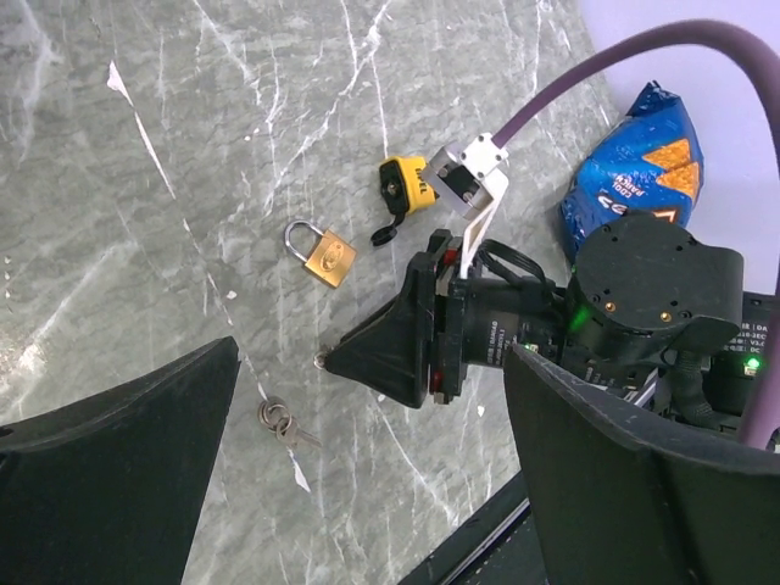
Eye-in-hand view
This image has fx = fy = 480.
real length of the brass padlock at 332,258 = 5.8 centimeters
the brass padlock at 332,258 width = 3.5 centimeters
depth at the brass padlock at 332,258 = 37.0 centimeters
